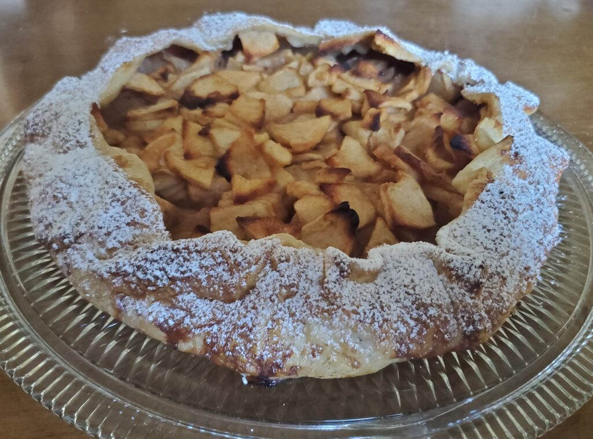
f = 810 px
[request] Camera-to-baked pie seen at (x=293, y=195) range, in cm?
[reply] 41.8
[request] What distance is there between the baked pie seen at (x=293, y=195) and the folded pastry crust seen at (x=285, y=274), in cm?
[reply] 6.5
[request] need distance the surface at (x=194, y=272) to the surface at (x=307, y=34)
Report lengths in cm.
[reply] 21.5
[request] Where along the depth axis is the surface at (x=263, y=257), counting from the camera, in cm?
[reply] 36.8
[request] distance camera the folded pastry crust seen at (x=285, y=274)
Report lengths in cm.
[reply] 36.5
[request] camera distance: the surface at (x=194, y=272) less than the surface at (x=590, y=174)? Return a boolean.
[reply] true
